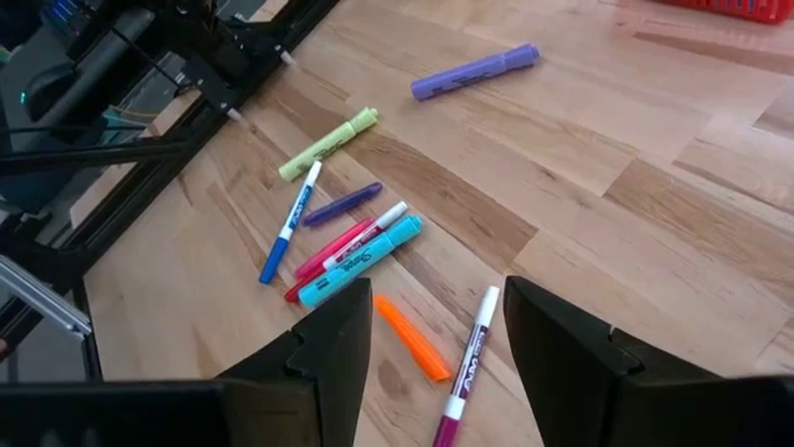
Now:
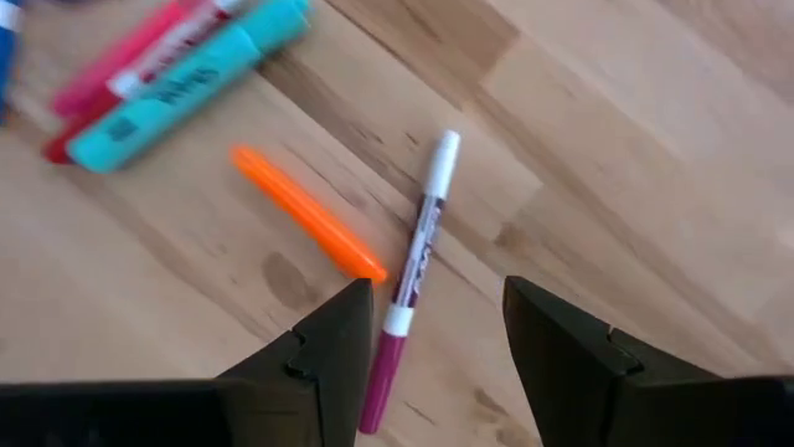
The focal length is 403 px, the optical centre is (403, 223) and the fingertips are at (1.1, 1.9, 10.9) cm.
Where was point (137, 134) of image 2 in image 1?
[328, 286]
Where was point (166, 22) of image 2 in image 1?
[353, 234]
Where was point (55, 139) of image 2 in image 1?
[291, 290]
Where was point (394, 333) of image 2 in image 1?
[450, 415]
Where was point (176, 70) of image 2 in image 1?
[353, 255]
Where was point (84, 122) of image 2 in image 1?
[307, 281]
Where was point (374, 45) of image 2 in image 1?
[456, 242]
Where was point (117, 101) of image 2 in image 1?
[324, 270]
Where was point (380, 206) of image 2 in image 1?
[450, 332]
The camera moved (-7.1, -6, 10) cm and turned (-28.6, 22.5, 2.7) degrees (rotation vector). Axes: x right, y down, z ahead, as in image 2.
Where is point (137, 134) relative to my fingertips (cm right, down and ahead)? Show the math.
Same point in image 1: (328, 286)
Lens distortion: small
Corrected for the turn = (328, 286) rotated by (28.6, -22.5, -2.7) degrees = (126, 77)
Shift in y = 77 - 134 = -57 px
Pixels from centre = 77 - 223 = -146 px
Depth = (focal length * move down - pixels from centre * move ahead) / shift = (403 * (-6) - (-146) * 10) / (-57) = (-2418 - (-1460)) / (-57) = -958 / (-57) = 16.8 cm
Right of the camera = (x - centre x) * depth / focal length = (137 - 403) * 16.8 / 403 = -11.1 cm
Down from the camera = (y - centre y) * depth / focal length = (134 - 223) * 16.8 / 403 = -3.7 cm
From the fingertips = (right, down, depth) - fingertips = (-11.1, -3.7, 16.8) - (1.1, 1.9, 10.9) = (-12.2, -5.6, 5.9) cm
Between the fingers? no
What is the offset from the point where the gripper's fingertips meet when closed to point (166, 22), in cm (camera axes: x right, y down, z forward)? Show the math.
Same point in image 1: (353, 234)
Lens distortion: small, but there's too little parallax to triangulate reliably
Depth ~ 17.8 cm
Right of the camera ~ -10.6 cm
Down from the camera ~ -9.0 cm
From the fingertips = (right, down, depth) - fingertips = (-10.6, -9.0, 17.8) - (1.1, 1.9, 10.9) = (-11.7, -10.9, 6.9) cm
Between the fingers? no
